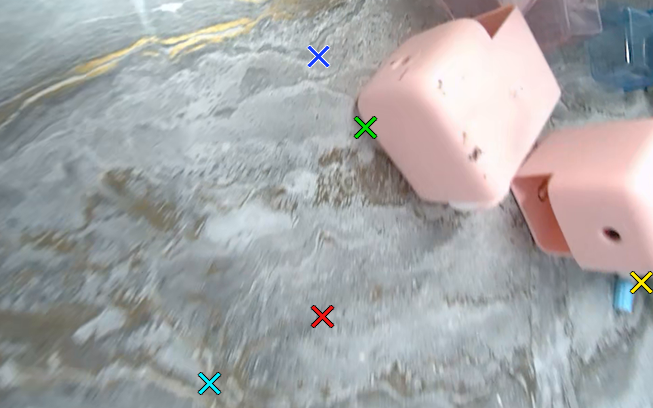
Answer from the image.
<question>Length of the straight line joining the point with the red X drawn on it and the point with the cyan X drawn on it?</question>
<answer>Close to 5.4 centimeters.</answer>
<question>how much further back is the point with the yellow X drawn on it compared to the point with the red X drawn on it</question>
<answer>Roughly 14.6 centimeters.</answer>
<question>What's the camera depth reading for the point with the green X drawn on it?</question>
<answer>Close to 22.7 centimeters.</answer>
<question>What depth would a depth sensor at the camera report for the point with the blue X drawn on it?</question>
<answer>About 21.1 centimeters from the camera.</answer>
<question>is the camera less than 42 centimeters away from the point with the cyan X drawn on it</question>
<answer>Yes.</answer>
